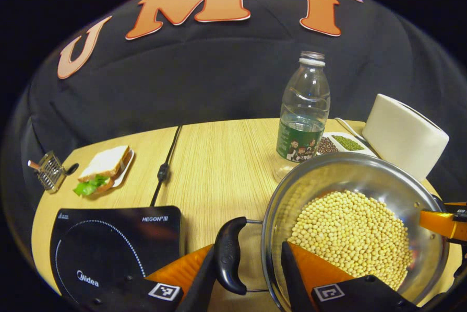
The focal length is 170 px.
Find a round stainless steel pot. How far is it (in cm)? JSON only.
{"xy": [311, 183], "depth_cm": 20.1}
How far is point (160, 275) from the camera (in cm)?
8.0
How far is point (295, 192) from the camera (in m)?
0.183
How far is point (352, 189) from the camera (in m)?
0.223
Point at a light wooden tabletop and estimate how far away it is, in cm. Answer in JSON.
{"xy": [218, 162], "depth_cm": 31.5}
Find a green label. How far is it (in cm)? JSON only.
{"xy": [300, 140], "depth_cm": 21.8}
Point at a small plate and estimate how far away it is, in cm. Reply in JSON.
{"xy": [120, 176], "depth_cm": 26.7}
